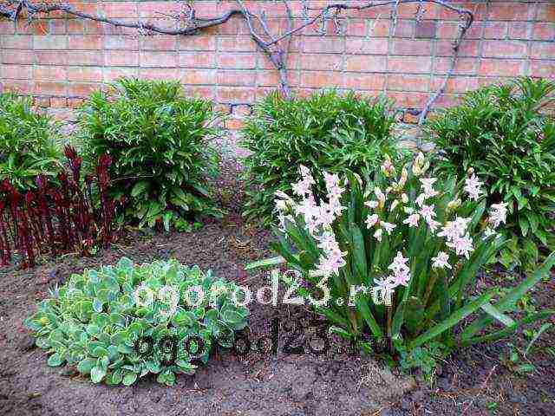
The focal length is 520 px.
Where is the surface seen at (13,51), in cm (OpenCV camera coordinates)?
(-227, -135, 451)

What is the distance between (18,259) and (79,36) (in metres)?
2.25

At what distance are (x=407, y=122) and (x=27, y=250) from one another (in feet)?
8.95

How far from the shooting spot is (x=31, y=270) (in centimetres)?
272

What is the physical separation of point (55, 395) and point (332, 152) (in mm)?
1860

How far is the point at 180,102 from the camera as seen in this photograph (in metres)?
3.29

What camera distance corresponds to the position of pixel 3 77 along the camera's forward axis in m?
4.58

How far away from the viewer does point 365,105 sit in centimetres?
315

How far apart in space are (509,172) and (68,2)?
3.61 meters

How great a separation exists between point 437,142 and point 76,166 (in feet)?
6.63

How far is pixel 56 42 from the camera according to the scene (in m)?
4.38

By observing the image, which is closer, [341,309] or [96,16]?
[341,309]

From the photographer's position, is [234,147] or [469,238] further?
[234,147]

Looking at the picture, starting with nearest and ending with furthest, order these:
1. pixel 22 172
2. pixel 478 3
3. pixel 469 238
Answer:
pixel 469 238 < pixel 22 172 < pixel 478 3

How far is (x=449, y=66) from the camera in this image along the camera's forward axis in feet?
12.4

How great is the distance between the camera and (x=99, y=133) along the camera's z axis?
10.1ft

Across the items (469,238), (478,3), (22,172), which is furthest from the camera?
(478,3)

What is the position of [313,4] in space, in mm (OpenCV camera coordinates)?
(266, -1505, 3873)

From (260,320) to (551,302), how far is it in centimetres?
150

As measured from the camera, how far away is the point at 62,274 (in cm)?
268

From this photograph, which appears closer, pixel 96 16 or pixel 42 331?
pixel 42 331

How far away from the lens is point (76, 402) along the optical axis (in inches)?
71.5

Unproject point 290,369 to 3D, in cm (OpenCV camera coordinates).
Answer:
(5, 62, 199)
